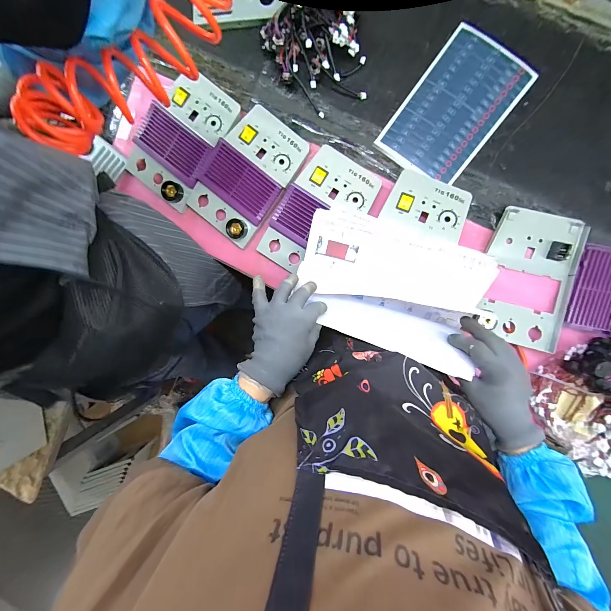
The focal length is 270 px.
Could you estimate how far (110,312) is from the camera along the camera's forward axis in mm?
351

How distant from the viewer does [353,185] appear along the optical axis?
1.675 ft

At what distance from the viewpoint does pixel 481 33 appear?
1.593 ft

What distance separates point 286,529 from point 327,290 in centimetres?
39.3

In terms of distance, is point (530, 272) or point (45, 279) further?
point (530, 272)

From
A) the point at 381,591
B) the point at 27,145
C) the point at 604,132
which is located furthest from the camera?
the point at 604,132

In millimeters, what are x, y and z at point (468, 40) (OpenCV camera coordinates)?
(292, -474, 488)

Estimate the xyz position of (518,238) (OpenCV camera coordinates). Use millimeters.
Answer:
(390, -123, 499)

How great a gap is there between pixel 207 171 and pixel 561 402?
2.560ft

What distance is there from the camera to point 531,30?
474mm

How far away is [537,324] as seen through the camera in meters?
0.495

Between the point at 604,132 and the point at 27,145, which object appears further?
the point at 604,132

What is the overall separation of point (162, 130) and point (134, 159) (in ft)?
0.327

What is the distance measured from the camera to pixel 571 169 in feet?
1.594

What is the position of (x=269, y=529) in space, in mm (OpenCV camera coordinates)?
(-22, 139, 169)

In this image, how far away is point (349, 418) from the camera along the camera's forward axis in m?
0.232

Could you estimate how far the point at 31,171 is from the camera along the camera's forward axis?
0.861ft

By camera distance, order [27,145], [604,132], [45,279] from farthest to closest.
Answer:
[604,132] > [45,279] > [27,145]

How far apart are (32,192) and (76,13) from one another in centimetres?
16.2

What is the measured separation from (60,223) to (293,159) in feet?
1.251

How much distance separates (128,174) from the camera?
590mm

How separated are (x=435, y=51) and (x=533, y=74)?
174 mm

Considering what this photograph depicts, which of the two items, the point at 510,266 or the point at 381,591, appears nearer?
the point at 381,591
